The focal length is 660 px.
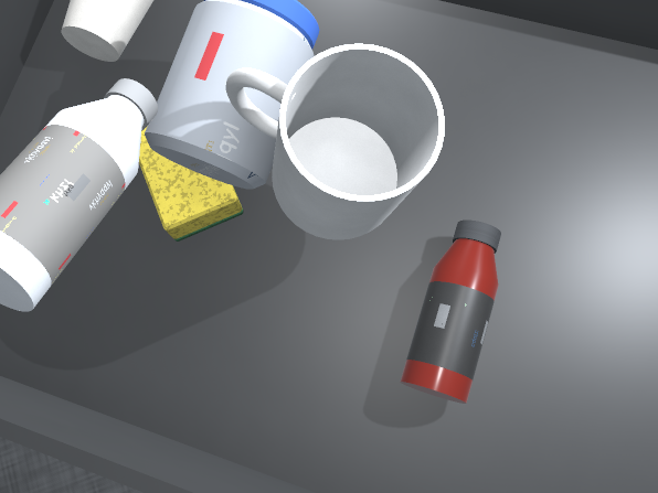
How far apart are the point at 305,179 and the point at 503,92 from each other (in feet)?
0.85

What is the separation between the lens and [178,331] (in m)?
0.48

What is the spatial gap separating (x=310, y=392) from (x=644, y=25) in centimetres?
35.7

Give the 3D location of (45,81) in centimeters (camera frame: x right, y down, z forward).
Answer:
(-23.3, -13.7, 53.3)

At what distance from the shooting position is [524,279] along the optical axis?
47.9cm

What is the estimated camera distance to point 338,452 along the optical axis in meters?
0.45

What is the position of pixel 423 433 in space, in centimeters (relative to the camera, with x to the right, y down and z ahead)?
(6.3, 12.7, 45.4)

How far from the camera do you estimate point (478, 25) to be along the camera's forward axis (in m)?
0.53

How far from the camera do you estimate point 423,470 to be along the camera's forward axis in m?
0.45

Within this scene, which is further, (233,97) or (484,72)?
(484,72)

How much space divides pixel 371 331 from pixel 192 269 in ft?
0.46

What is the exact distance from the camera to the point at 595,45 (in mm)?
524

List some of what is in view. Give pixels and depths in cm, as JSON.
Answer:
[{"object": "mug", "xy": [346, 136], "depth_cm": 42.0}, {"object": "bottle", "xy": [455, 314], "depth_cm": 43.0}, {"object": "jar", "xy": [203, 67], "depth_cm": 39.3}]

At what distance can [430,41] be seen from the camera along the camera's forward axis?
53.0cm

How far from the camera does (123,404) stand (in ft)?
1.52

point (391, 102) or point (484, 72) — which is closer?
point (391, 102)

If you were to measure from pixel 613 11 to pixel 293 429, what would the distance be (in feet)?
1.23

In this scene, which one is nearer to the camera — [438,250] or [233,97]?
[233,97]
